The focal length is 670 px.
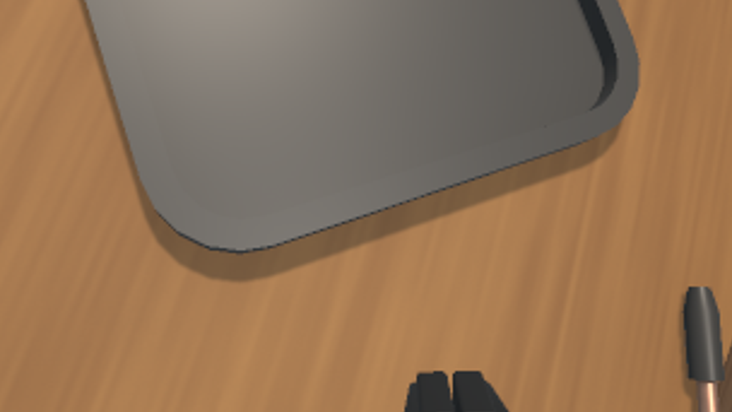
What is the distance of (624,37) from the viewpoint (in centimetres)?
19.9

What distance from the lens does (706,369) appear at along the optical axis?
0.626ft

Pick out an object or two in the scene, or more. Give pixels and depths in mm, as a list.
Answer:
- plug (704,348): 192 mm

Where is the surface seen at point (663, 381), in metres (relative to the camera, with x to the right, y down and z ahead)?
(0.088, 0.051, 0.197)

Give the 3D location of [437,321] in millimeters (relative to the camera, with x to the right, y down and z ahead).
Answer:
(20, 31, 185)

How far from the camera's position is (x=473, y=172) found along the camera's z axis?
0.596 ft

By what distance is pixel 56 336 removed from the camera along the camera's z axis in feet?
0.542

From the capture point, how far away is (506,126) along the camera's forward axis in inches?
7.67

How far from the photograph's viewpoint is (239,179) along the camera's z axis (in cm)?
17.6

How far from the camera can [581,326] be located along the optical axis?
0.637 feet

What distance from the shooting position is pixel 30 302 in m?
0.165
